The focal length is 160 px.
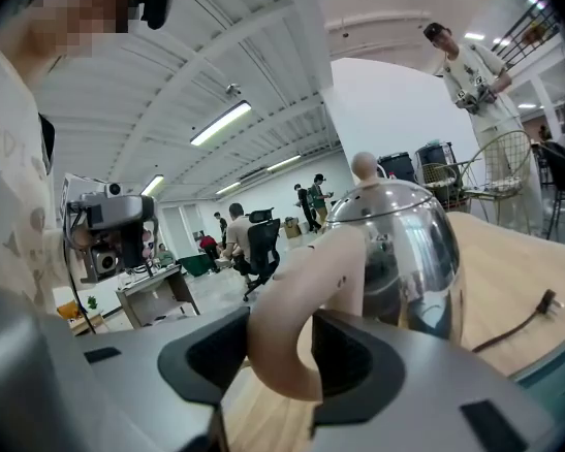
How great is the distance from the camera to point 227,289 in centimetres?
274.1

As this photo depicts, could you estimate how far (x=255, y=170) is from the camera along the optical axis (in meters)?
4.845

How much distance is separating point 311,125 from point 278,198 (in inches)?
93.15

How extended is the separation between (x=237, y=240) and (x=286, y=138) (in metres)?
3.319

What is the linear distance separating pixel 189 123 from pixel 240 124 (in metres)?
0.990

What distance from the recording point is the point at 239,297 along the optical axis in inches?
90.85

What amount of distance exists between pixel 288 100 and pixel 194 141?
1817 millimetres

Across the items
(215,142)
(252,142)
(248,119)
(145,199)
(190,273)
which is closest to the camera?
(145,199)

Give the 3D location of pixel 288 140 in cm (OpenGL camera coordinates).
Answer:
(18.7, 240.4, -411.0)

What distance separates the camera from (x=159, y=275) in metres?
1.518

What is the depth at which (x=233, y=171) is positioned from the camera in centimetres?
473.1

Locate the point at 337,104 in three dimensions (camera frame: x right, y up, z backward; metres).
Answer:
(0.889, 1.949, -2.096)

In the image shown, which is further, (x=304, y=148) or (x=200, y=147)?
(x=304, y=148)

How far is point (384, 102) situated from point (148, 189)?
5186 mm

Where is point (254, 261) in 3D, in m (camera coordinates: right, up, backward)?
(-0.285, -0.366, -1.554)

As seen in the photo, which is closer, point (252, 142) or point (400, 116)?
point (400, 116)

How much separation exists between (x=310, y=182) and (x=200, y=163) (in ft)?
10.461

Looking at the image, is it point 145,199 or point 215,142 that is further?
point 215,142

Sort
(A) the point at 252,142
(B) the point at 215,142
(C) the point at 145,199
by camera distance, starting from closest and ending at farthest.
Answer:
(C) the point at 145,199 → (B) the point at 215,142 → (A) the point at 252,142

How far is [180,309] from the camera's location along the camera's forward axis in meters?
2.059

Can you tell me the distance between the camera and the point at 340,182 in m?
4.657

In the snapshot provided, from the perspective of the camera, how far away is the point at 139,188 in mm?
3147

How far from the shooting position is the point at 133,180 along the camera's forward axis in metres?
2.757
